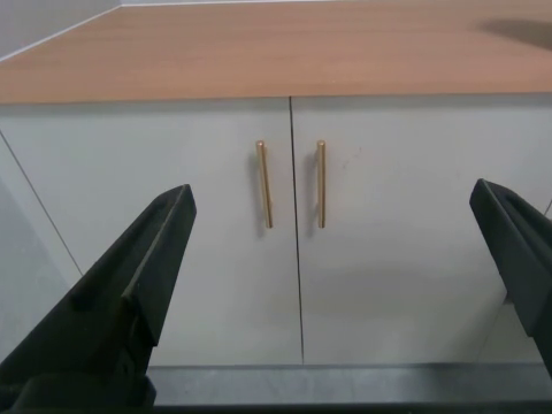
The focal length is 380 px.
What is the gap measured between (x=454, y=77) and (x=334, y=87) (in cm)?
13.9

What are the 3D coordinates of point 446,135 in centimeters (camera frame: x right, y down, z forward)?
(21.7, -9.1, 46.4)

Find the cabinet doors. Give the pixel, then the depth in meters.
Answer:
(423, 276), 0.635 meters

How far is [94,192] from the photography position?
0.558 meters

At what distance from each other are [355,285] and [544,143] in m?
0.362

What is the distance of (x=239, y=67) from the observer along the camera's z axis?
48.6 centimetres

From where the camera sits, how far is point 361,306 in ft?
2.288

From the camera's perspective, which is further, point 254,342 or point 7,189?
point 254,342

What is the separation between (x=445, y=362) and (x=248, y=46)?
0.761m

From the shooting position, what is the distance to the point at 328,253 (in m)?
0.611

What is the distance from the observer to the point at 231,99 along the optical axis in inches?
17.84

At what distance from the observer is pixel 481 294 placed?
660mm

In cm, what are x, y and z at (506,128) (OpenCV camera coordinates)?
(28.9, -9.9, 45.1)

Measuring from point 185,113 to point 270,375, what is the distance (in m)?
0.696

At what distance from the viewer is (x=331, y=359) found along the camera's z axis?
2.695 ft

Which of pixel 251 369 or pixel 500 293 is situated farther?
pixel 251 369

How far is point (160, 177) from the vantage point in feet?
1.753

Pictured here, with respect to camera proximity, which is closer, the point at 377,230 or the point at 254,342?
the point at 377,230
